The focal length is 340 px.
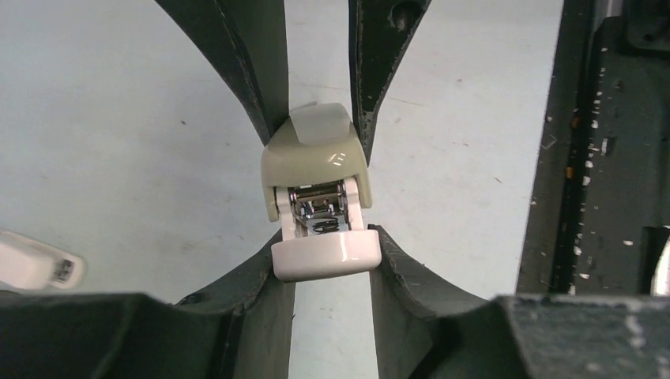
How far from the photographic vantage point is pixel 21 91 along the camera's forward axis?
38.3cm

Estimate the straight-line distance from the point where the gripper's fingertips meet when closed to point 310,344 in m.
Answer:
0.152

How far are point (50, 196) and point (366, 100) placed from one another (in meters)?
0.380

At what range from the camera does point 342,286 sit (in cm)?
26.8

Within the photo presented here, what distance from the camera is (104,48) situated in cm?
37.7

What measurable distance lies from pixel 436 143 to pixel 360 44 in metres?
0.208

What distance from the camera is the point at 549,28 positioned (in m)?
0.290

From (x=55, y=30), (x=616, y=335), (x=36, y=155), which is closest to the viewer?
(x=616, y=335)

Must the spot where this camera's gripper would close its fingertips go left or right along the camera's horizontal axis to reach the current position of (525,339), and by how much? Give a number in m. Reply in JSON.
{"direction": "right", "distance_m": 0.019}

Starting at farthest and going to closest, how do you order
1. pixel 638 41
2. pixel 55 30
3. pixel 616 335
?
pixel 55 30, pixel 638 41, pixel 616 335

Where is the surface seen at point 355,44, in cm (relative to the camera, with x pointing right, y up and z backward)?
(0.5, 3.9, -9.0)

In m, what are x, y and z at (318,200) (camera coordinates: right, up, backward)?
(-0.005, -0.003, -0.094)

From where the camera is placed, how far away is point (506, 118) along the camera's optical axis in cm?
27.7

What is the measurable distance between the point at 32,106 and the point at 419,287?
1.568 feet

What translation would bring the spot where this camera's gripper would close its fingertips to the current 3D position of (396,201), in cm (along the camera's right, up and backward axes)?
(5.0, 0.9, -12.7)

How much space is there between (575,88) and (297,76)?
24.0 centimetres

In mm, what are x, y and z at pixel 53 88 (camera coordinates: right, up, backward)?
(-317, 114, -376)

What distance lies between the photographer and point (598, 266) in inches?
9.34

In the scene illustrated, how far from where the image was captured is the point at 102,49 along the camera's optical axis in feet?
1.238

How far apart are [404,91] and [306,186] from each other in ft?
0.776

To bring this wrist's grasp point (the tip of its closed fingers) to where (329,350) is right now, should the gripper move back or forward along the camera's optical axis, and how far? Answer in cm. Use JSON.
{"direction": "forward", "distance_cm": 10.8}

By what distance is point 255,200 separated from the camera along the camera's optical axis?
299 millimetres

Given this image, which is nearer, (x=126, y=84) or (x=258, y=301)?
(x=258, y=301)

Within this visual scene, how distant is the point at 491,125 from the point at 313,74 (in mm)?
165

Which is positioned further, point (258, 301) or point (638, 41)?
point (638, 41)

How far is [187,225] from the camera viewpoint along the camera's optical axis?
1.000 feet

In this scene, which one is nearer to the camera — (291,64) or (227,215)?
(227,215)
